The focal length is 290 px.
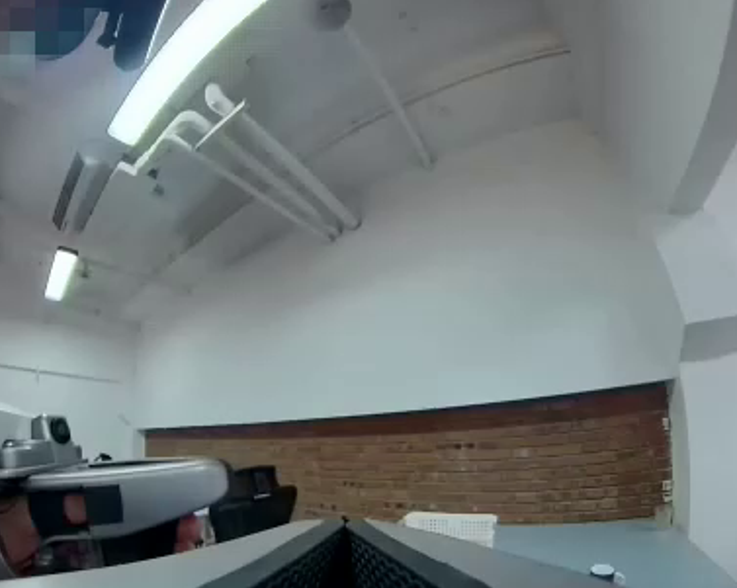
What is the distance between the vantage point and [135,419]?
3182 millimetres

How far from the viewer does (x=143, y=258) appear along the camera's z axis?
102.28 inches

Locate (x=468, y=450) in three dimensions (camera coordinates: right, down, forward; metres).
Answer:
(0.570, 0.830, 1.429)

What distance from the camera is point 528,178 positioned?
1.71 metres

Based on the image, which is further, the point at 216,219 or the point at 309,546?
the point at 216,219

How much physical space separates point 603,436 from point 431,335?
1.06 meters

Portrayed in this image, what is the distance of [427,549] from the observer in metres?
0.07

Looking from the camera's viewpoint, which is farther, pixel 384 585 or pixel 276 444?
pixel 276 444

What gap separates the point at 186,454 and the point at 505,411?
3231 mm

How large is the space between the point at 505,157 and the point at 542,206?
1.471 feet

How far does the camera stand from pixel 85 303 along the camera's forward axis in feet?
10.09

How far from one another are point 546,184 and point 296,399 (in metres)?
2.11

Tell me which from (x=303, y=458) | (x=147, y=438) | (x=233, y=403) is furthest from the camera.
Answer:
(x=147, y=438)

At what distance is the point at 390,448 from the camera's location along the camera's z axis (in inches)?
64.37

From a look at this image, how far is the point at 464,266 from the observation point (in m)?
1.70

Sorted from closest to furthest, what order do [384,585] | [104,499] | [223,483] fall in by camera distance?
[384,585]
[104,499]
[223,483]

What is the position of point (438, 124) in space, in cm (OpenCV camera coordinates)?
(45.4, -111.6, 188.8)

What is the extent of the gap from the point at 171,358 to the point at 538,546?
3.84m

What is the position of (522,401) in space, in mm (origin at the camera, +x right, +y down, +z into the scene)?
(832, 528, 1403)

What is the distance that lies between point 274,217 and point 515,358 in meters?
2.10

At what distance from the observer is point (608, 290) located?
4.238ft

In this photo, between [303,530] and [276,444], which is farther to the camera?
[276,444]

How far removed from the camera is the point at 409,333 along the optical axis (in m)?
1.72
